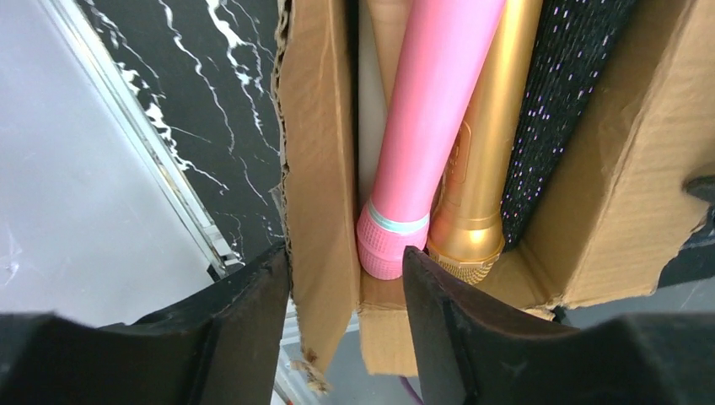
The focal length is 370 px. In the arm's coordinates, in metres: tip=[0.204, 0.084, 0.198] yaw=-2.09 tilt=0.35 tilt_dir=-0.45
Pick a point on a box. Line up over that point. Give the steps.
Box: pixel (616, 217)
Spot straight below the gripper: (347, 210)
Gap right in the image ≈ 0.143 m
Gap up in the image ≈ -0.010 m
Image right, in the arm's axes = (cos(yaw), sin(yaw)) = (cos(-2.09), sin(-2.09)) = (-0.496, -0.868)
Image up, in the arm's axes = (-sin(yaw), cos(yaw)) = (0.868, -0.496)
Move = gap right · image right + gap up · image up = 0.143 · (-0.496, -0.868) + (-0.010) · (0.868, -0.496) = (-0.080, -0.119) m
New position = tip + move = (0.204, 0.084) + (-0.080, -0.119) = (0.124, -0.035) m
Distance to move = √((-0.080)² + (-0.119)²) = 0.143 m
Lined up to begin with (within 0.02 m)? 0.143 ≥ 0.02, so no
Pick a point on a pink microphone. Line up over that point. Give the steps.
Pink microphone: pixel (450, 24)
Spot straight below the gripper: (347, 210)
Gap right in the image ≈ 0.038 m
Gap up in the image ≈ 0.081 m
Image right, in the arm's axes = (cos(yaw), sin(yaw)) = (cos(-2.09), sin(-2.09)) = (-0.496, -0.868)
Image up, in the arm's axes = (-sin(yaw), cos(yaw)) = (0.868, -0.496)
Move = gap right · image right + gap up · image up = 0.038 · (-0.496, -0.868) + 0.081 · (0.868, -0.496) = (0.051, -0.073) m
New position = tip + move = (0.204, 0.084) + (0.051, -0.073) = (0.255, 0.011) m
Distance to move = √(0.051² + (-0.073)²) = 0.089 m
Lined up to begin with (within 0.02 m)? 0.089 ≥ 0.02, so no
